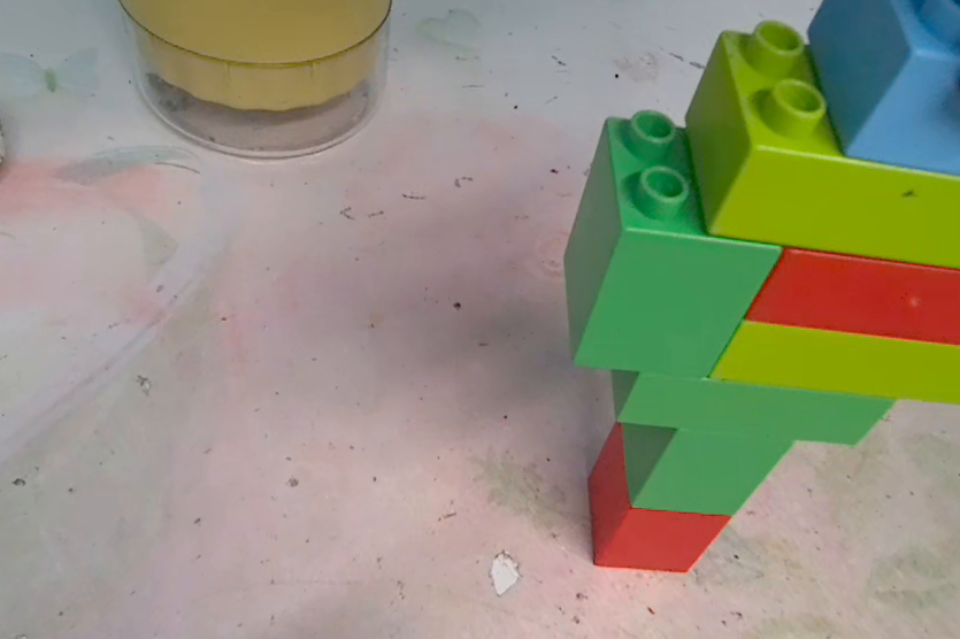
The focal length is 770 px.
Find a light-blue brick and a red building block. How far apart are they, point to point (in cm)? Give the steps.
Light-blue brick: at (912, 6), depth: about 11.0 cm
Red building block: at (644, 537), depth: about 23.7 cm
Offset in the image plane: about 9.5 cm
Depth offset = 23.7 - 11.0 = 12.7 cm
Distance = sqrt(offset in the image plane^2 + depth offset^2) = sqrt(9.5^2 + 12.7^2) = 15.9 cm
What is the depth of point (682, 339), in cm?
15.7
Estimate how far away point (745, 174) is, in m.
0.124
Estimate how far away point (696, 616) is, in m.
0.249
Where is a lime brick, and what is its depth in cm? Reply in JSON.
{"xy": [789, 192], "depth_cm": 12.6}
